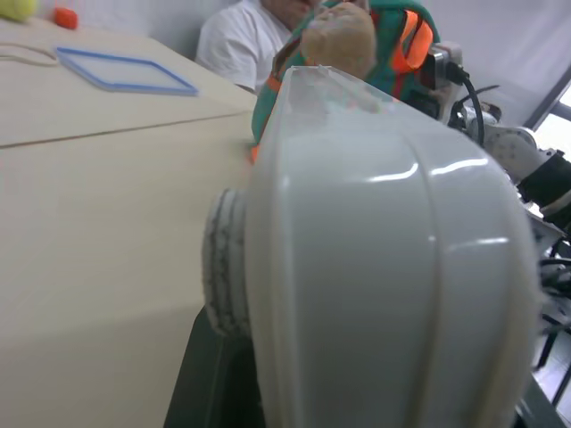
[INFO] depth of point (301, 310): 4.7 centimetres
[INFO] d_depth(point (193, 91), point (102, 85)): 13.4 centimetres
[INFO] camera range to point (236, 348): 6.2 centimetres
[INFO] distance point (102, 85) to point (236, 348): 50.9 centimetres
